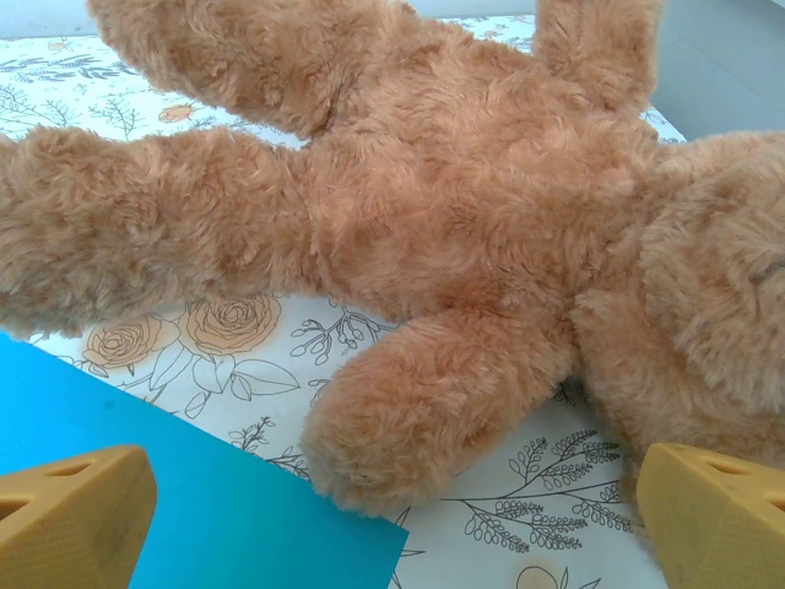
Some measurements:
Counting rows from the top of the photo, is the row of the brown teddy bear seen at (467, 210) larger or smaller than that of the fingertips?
smaller
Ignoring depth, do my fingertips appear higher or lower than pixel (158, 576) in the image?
higher
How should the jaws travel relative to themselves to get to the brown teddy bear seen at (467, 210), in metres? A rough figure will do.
right by 0.02, up by 0.03, forward by 0.07
